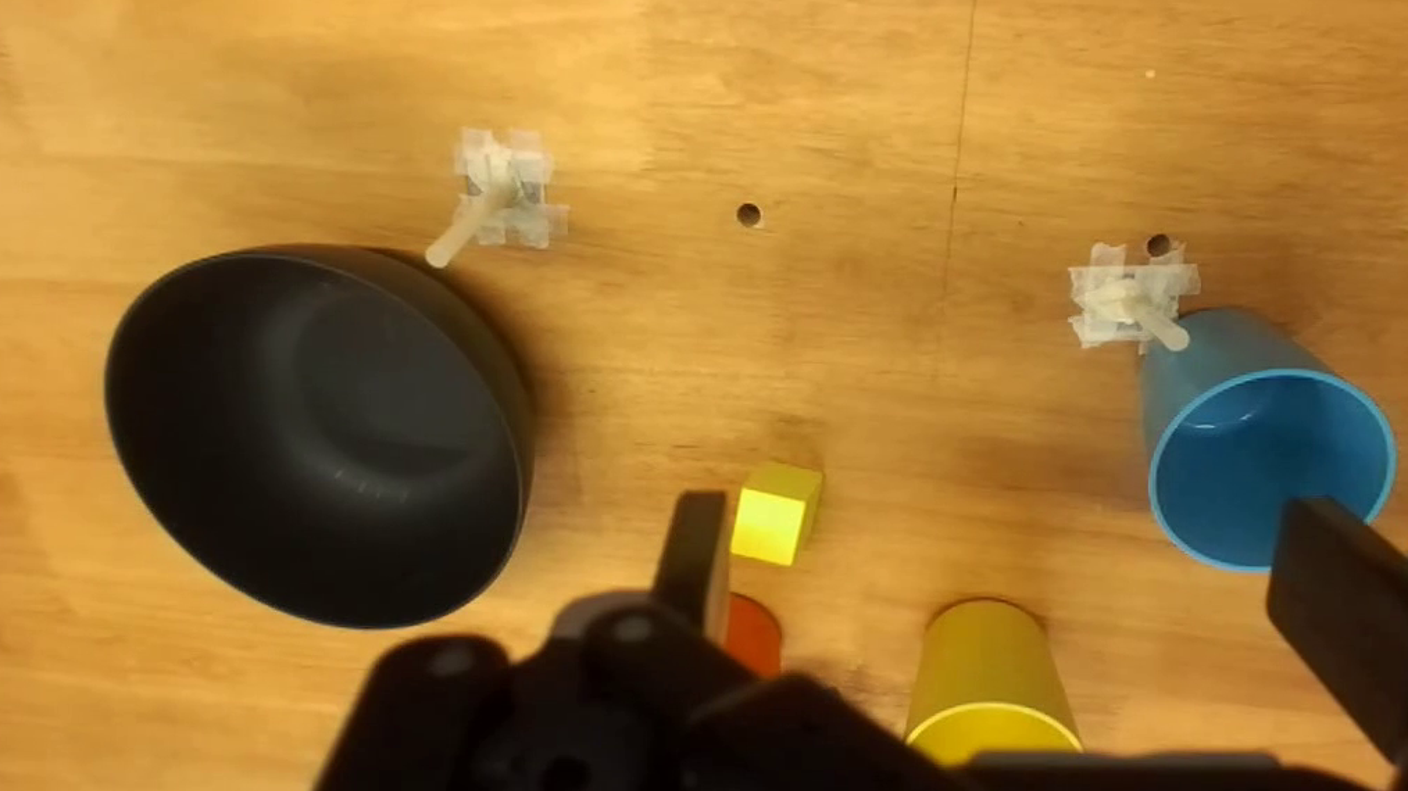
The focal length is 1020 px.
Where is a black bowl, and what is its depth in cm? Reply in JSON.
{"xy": [317, 401], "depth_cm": 46.7}
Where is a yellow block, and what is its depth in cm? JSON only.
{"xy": [779, 496], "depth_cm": 43.0}
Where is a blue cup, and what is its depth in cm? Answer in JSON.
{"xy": [1267, 433], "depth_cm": 40.2}
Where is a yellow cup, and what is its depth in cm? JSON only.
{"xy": [989, 697], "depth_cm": 39.6}
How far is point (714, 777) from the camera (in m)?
0.09
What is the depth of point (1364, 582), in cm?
13.5
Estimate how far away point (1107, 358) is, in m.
0.41
